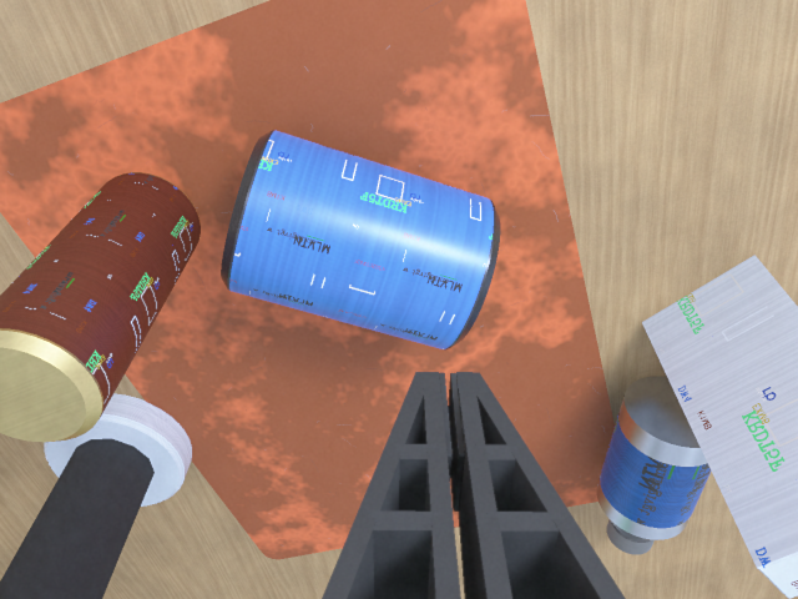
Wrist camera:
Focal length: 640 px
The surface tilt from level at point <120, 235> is 90 deg.
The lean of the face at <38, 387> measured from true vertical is 90 deg.
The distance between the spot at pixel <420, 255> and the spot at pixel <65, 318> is 134 mm.
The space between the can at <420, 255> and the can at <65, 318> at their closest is 23 mm.
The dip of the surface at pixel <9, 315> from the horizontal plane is 90 deg.
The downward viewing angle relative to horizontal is 55 deg.
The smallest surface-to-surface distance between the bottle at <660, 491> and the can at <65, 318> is 251 mm.
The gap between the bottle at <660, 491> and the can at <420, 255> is 121 mm.
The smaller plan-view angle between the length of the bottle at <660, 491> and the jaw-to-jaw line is 90 deg.
